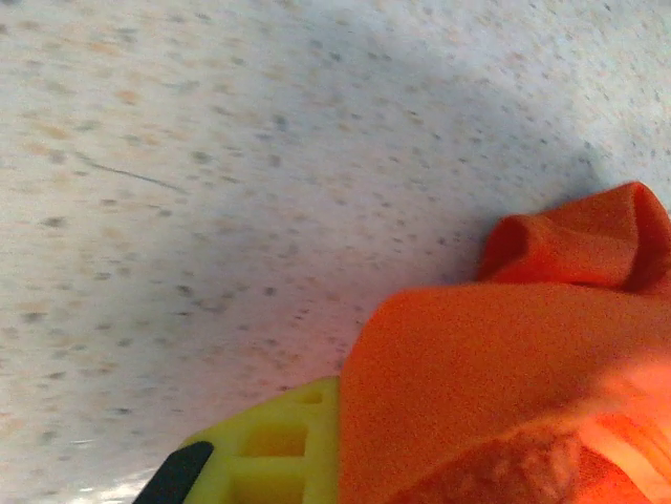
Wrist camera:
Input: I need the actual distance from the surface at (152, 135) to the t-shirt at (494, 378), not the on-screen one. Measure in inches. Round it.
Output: I get 4 inches.
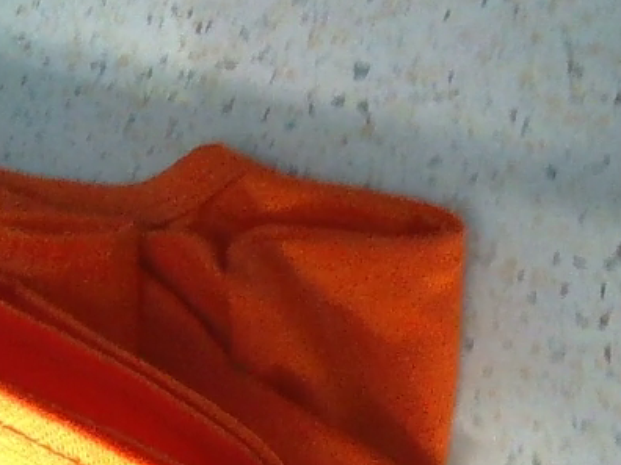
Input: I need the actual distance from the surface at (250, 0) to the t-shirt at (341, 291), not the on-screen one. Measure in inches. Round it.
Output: I get 3 inches.
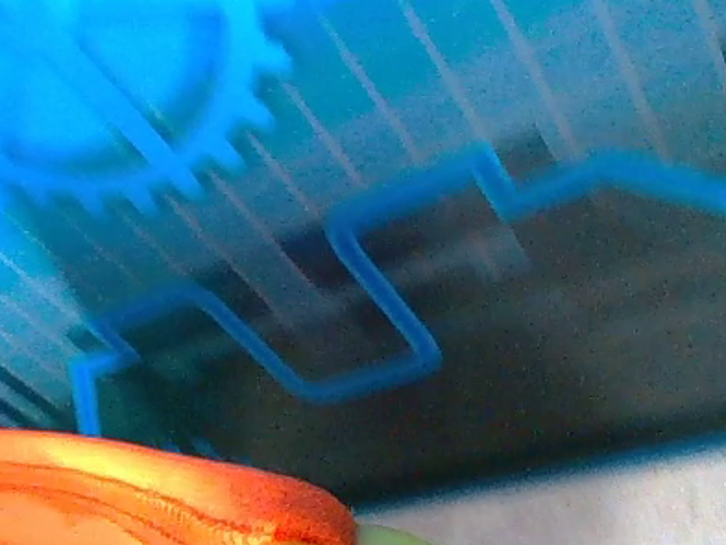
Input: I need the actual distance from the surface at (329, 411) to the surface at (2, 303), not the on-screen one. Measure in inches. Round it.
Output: I get 10 inches.
